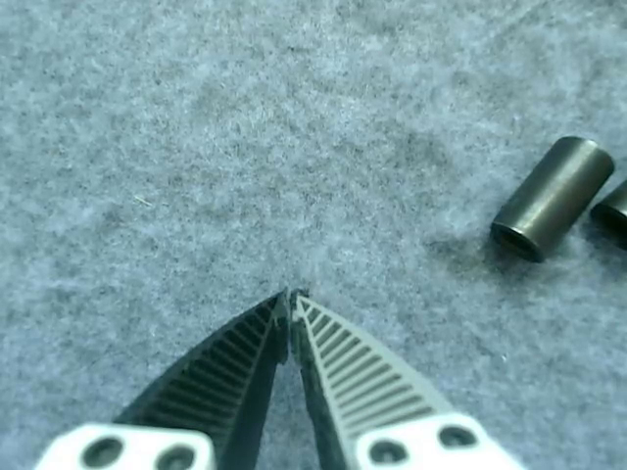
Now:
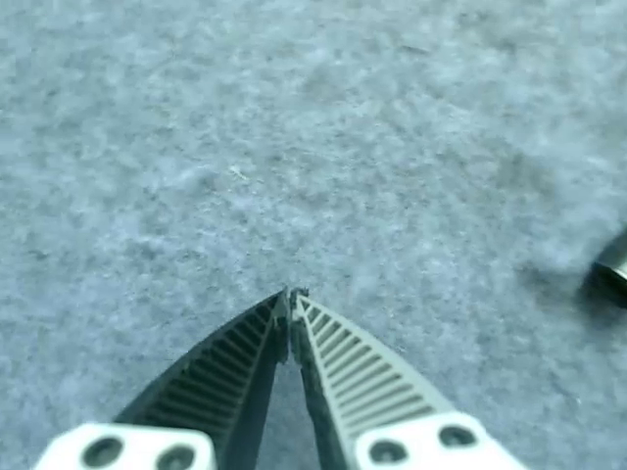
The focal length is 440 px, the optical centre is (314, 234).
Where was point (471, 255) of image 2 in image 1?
[380, 237]
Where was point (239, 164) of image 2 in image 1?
[147, 187]
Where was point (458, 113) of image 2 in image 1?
[348, 102]
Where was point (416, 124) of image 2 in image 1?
[310, 121]
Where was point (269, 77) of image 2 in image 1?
[162, 99]
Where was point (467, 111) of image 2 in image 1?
[356, 99]
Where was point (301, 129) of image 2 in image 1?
[200, 144]
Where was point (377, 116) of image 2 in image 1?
[270, 119]
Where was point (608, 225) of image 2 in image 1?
[505, 184]
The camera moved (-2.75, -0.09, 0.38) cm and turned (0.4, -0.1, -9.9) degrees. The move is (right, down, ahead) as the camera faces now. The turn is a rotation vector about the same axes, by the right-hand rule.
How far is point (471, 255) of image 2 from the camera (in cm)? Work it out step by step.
Match in image 1: (380, 237)
Lens distortion: small
Without the rotation = (380, 237) rotated by (-0.4, 0.1, 9.9) degrees = (379, 251)
Disparity in x = 379 - 471 = -92 px
Pixels from centre = 379 - 314 = 65 px
Depth = (focal length · move right - pixels from centre · move ahead) / disparity = (440 · (-2.75) - 65 · 0.38) / (-92) = (-1210 - 24.7) / (-92) = -1234.7 / (-92) = 13.4 cm
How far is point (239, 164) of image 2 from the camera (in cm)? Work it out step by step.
Match in image 1: (147, 187)
Lens distortion: small
Without the rotation = (147, 187) rotated by (-0.4, 0.1, 9.9) degrees = (158, 162)
Disparity in x = 158 - 239 = -81 px
Pixels from centre = 158 - 314 = -156 px
Depth = (focal length · move right - pixels from centre · move ahead) / disparity = (440 · (-2.75) - (-156) · 0.38) / (-81) = (-1210 - (-59.28)) / (-81) = -1150.72 / (-81) = 14.2 cm
